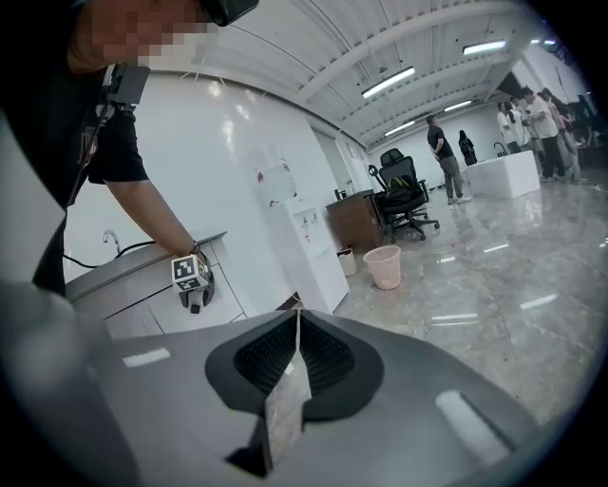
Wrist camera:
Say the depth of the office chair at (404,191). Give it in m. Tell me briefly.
1.586 m or so.
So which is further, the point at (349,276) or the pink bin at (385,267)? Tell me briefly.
The point at (349,276).
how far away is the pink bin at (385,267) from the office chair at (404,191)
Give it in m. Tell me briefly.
Straight line: 1.320 m.
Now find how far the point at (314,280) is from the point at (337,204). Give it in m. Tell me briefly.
The distance is about 1.102 m.
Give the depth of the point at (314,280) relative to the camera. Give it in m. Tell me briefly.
The camera is 0.913 m from the point at (314,280).
